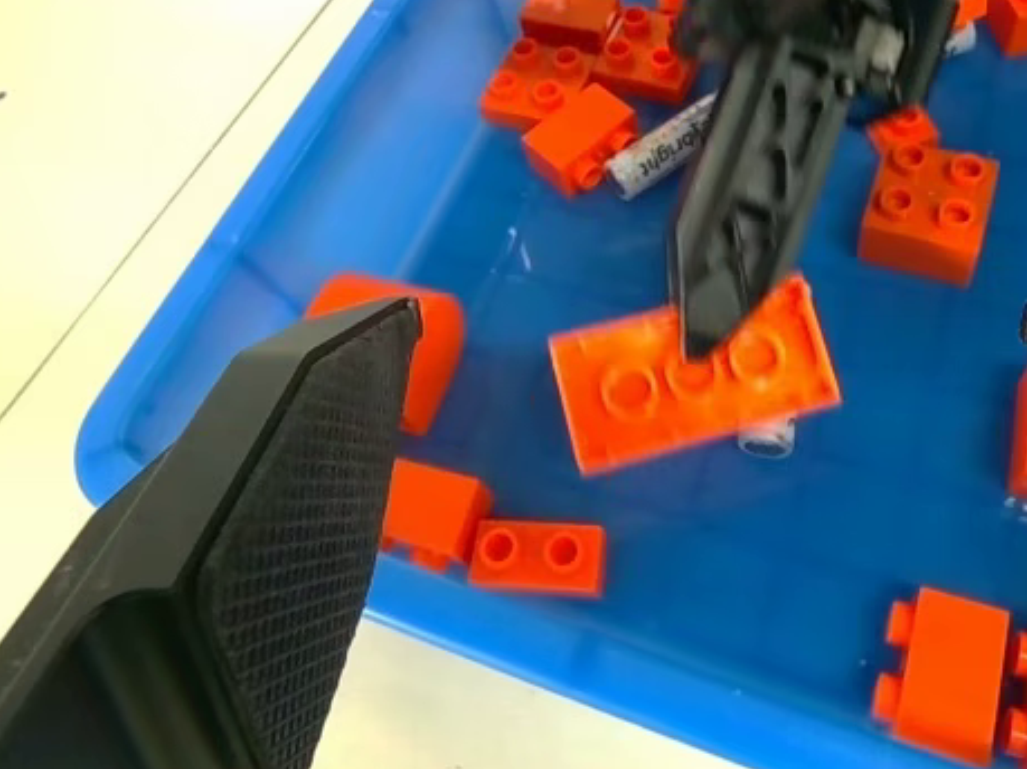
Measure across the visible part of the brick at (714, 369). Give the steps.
True size ≈ 5.5 cm
Endpoints: (564, 407), (824, 342)
Size in the image = √((824 − 564)² + (407 − 342)²) = 268 px
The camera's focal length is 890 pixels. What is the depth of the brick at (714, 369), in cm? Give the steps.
Distance = focal length × true size ÷ size in the image = 890 × 5.5 ÷ 268 = 18.3 cm
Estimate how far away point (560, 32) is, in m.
0.281
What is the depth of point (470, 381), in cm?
23.7
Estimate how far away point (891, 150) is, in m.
0.237
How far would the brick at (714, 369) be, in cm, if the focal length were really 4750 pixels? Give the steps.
Distance = focal length × true size ÷ size in the image = 4750 × 5.5 ÷ 268 = 97.5 cm
